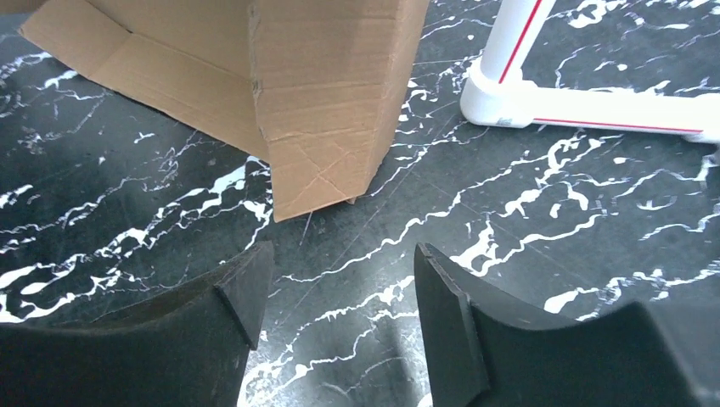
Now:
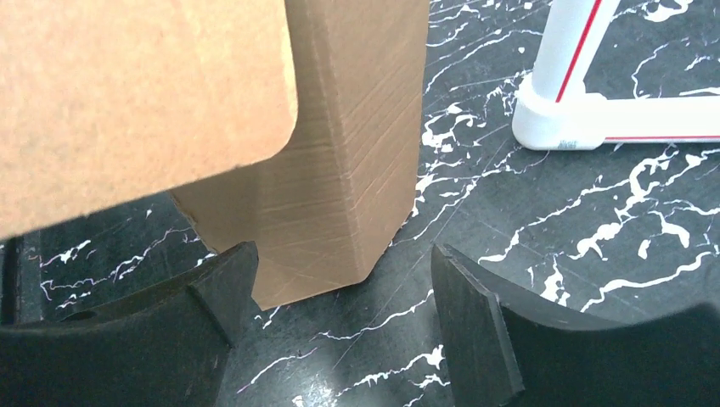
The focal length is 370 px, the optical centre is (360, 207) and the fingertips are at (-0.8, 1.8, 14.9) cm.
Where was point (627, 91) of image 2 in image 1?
[551, 83]
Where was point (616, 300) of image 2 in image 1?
[532, 250]
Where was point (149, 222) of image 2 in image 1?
[103, 170]
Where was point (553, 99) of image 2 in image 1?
[496, 81]
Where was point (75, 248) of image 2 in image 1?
[13, 193]
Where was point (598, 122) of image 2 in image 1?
[529, 105]
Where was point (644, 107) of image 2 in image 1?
[564, 96]
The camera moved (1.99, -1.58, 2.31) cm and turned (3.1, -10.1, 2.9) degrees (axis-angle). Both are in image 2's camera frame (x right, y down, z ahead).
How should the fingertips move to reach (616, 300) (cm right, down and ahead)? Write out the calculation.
Same point in image 1: (532, 250)
Lens distortion: small
Without the rotation = (532, 250) rotated by (-3.1, 10.1, -2.9) degrees = (624, 265)
Parallax in y = 265 - 300 = -35 px
Pixels from centre = 265 - 207 = 58 px
Depth = (focal length * move down - pixels from centre * move ahead) / parallax = (370 * (-1.58) - 58 * 2.31) / (-35) = (-584.6 - 133.98) / (-35) = -718.58 / (-35) = 20.5 cm
Right of the camera ≈ 14.4 cm
Down from the camera ≈ 5.3 cm
Offset = (right, down, depth) - fingertips = (14.4, 5.3, 20.5) - (-0.8, 1.8, 14.9) = (15.2, 3.5, 5.6) cm
Would closing now pinch that exact spot? no
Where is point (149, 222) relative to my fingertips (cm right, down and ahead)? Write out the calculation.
Same point in image 1: (103, 170)
Lens distortion: small
Without the rotation = (103, 170) rotated by (-3.1, 10.1, -2.9) degrees = (190, 203)
Parallax in x = 190 - 149 = 41 px
Pixels from centre = 190 - 360 = -170 px
Depth = (focal length * move right - pixels from centre * move ahead) / parallax = (370 * 1.99 - (-170) * 2.31) / 41 = (736.3 - (-392.7)) / 41 = 1129 / 41 = 27.5 cm
Right of the camera ≈ -15.8 cm
Down from the camera ≈ 1.2 cm
Offset = (right, down, depth) - fingertips = (-15.8, 1.2, 27.5) - (-0.8, 1.8, 14.9) = (-15.0, -0.6, 12.6) cm
Would closing now pinch that exact spot? no
